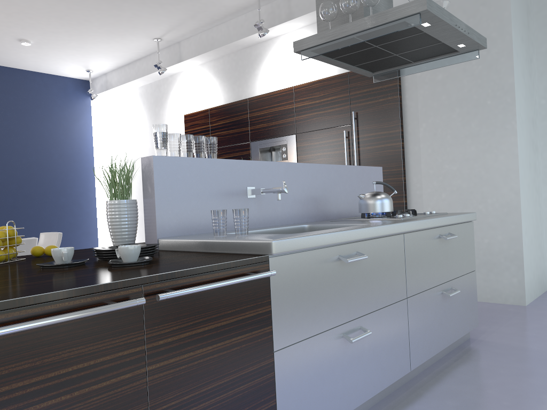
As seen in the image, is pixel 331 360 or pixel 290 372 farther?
pixel 331 360

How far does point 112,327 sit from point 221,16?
558 cm

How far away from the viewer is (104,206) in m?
9.16

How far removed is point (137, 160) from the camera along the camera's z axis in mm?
8362

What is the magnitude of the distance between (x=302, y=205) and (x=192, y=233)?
3.01 feet

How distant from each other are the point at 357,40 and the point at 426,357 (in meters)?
1.90

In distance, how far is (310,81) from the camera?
19.0 feet

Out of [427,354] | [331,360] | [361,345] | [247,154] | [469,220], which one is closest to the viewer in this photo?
[331,360]

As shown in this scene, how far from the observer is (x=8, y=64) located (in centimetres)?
762

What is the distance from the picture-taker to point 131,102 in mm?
8426

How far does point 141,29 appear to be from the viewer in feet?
21.1

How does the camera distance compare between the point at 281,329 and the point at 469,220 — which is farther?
the point at 469,220

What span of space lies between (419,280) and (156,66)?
539cm

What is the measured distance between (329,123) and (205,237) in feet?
12.3

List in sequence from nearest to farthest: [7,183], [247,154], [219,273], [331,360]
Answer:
[219,273] → [331,360] → [247,154] → [7,183]

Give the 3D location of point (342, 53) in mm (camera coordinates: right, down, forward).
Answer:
(469, -1029, 3209)

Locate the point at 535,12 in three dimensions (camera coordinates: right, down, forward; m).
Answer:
(2.72, -2.01, 4.93)

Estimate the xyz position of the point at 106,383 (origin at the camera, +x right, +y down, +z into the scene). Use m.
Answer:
(-0.45, 0.47, 1.26)

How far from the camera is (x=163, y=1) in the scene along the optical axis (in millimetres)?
5603

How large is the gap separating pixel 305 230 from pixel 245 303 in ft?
4.19

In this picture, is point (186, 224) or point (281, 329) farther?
point (186, 224)

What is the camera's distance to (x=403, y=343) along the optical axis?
8.31 feet

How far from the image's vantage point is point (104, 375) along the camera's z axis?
1258mm
